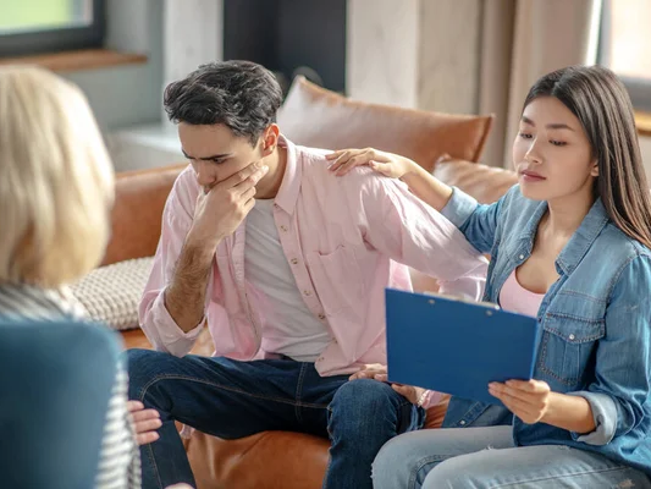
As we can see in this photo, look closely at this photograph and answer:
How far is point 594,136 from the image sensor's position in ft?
9.59

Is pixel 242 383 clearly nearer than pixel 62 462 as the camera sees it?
No

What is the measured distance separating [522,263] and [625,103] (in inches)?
14.6

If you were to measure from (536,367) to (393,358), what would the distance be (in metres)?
0.28

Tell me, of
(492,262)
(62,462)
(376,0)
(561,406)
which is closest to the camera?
(62,462)

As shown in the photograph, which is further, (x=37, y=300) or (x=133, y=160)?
(x=133, y=160)

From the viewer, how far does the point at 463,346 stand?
2.71 m

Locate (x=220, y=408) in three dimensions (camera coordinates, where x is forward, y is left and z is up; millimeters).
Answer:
(3509, 202, -316)

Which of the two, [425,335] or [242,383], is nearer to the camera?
[425,335]

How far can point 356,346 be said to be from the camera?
3.56 metres

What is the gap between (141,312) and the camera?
11.8ft

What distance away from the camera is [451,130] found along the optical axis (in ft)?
14.3

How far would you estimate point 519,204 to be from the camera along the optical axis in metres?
3.32

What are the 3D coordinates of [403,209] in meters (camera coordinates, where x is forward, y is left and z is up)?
(3.50, -0.15, 0.07)

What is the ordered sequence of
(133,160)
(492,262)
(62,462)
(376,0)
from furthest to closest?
1. (133,160)
2. (376,0)
3. (492,262)
4. (62,462)

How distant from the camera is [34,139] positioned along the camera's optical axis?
6.12ft

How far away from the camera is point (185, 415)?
3.49 metres

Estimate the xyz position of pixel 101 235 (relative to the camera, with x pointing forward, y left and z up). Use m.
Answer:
(2.00, 0.24, 0.01)

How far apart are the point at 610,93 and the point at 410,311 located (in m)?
0.52

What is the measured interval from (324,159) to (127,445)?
1646 mm

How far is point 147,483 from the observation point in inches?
131

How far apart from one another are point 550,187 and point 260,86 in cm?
64

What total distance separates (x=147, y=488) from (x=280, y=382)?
0.35 m
